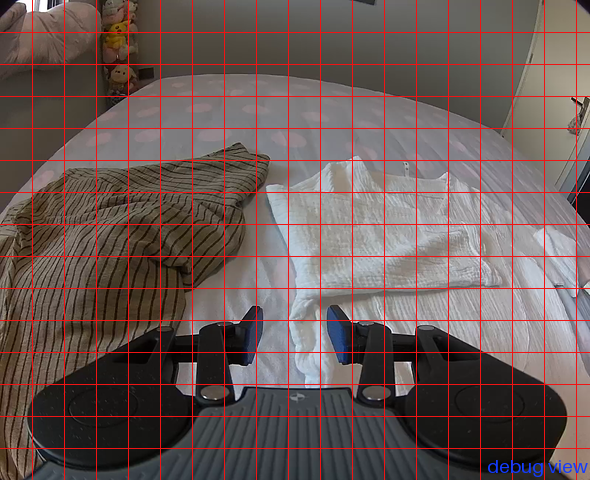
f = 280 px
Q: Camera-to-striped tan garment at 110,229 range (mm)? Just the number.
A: 219
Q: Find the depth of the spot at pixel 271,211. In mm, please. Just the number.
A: 354
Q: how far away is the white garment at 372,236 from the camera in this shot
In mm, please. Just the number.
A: 344
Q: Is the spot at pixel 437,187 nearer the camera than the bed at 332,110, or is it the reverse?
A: spot at pixel 437,187
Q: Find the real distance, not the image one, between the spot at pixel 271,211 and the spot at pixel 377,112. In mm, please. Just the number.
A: 623
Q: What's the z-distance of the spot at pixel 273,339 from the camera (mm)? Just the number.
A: 234
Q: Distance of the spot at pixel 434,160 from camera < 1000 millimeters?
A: Yes
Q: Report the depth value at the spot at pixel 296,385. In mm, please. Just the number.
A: 207
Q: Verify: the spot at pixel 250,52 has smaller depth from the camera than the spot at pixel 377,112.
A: No
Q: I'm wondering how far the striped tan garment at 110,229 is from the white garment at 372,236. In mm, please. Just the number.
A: 305
